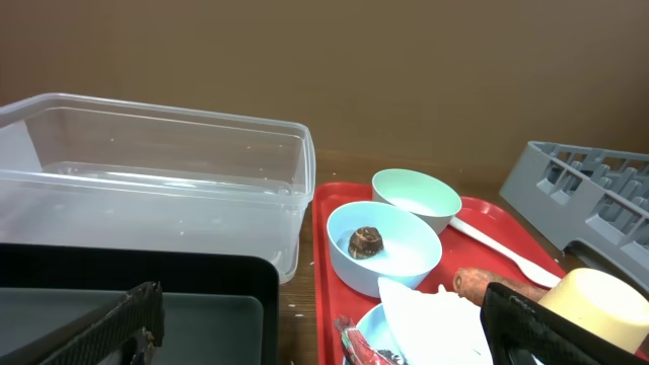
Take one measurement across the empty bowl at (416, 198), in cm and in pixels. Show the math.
Real size ≈ 11.6 cm
Edge pixels: (375, 173), (454, 215)
Size in the image = sqrt((454 - 375)^2 + (215 - 173)^2) = 89 px
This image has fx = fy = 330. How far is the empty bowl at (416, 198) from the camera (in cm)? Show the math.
Distance = focal length * real size / size in the image = 330 * 11.6 / 89 = 43.0 cm
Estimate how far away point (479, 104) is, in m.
0.624
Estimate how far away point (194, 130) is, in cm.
41.2
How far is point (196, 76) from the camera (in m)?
0.544
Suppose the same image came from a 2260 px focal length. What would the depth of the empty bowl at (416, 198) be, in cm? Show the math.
Distance = focal length * real size / size in the image = 2260 * 11.6 / 89 = 294.6 cm
